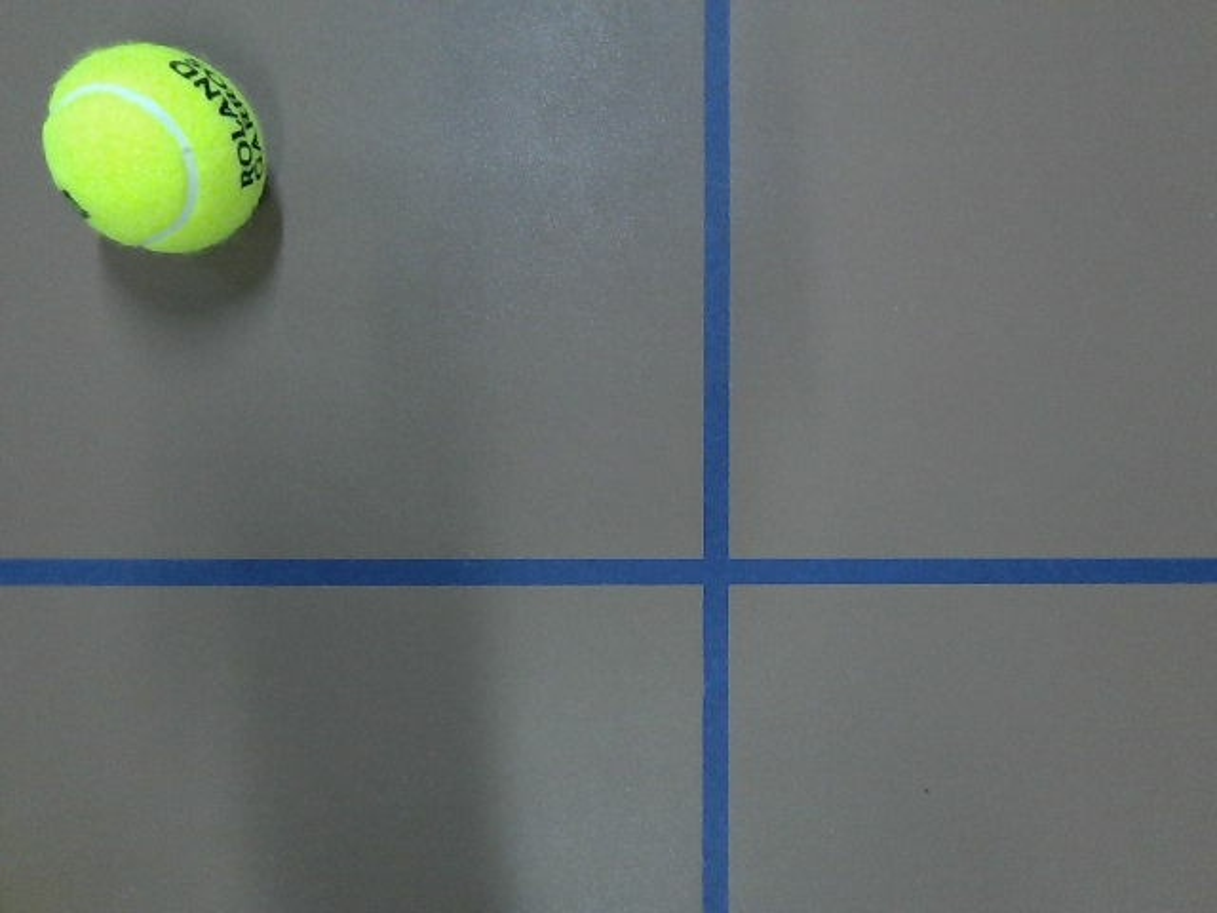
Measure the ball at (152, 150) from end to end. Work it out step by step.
Physical size ≈ 6.6 cm
Edge pixels: (82, 214), (231, 80)
Size in pixels = √((231 − 82)² + (214 − 80)²) = 200 px
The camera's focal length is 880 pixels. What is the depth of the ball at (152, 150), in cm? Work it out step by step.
Depth = focal length × physical size ÷ size in pixels = 880 × 6.6 ÷ 200 = 29.0 cm
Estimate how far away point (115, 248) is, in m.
0.335
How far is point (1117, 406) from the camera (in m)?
0.351
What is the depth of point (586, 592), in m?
0.337
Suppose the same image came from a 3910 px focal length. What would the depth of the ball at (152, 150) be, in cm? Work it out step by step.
Depth = focal length × physical size ÷ size in pixels = 3910 × 6.6 ÷ 200 = 129.0 cm
